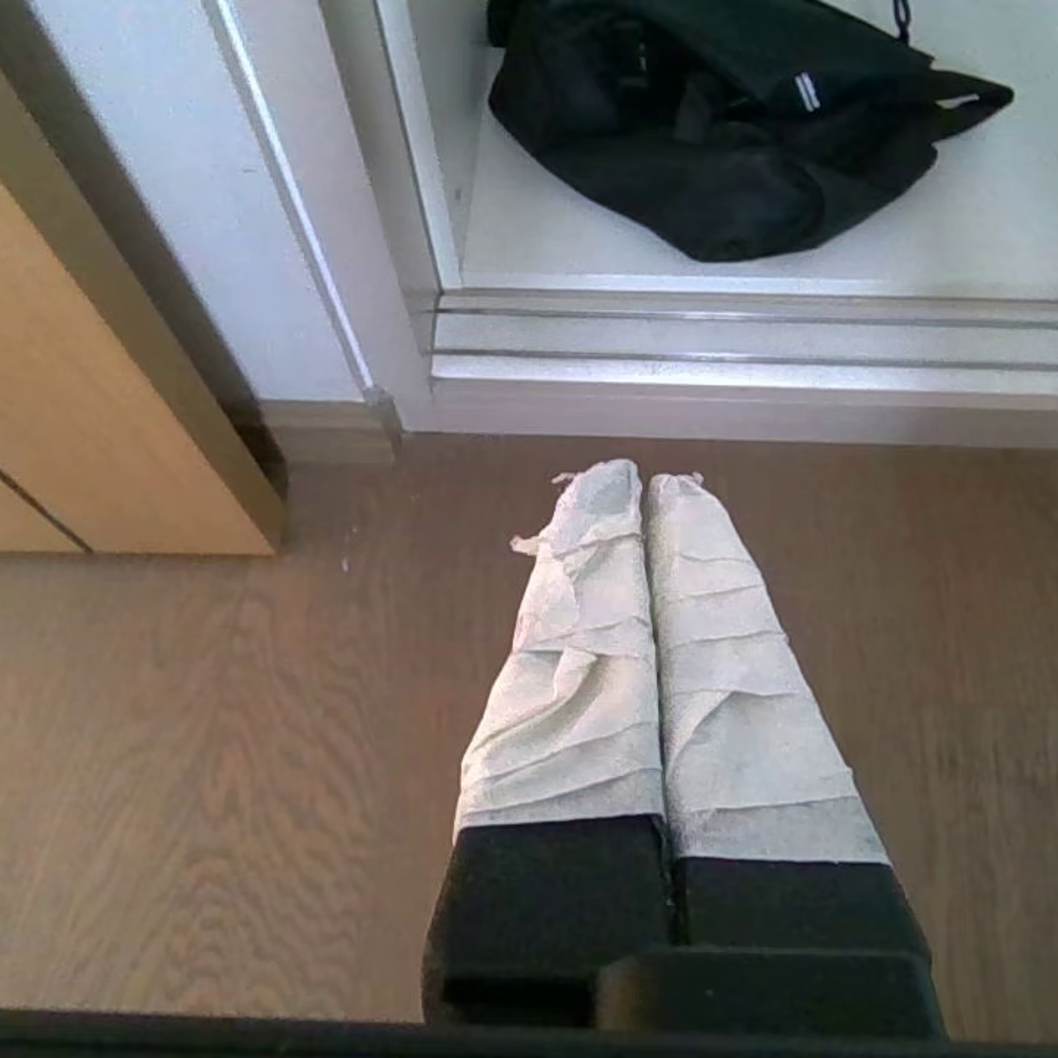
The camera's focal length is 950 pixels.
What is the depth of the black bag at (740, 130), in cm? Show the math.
True size ≈ 39.3 cm
Endpoints: (509, 130), (964, 130)
Apparent size = 964 - 509 = 455 px
Distance from the camera = focal length × true size / apparent size = 950 × 39.3 / 455 = 82.1 cm
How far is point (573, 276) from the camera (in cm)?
80.8
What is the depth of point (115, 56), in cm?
46.9
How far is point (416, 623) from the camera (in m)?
0.768
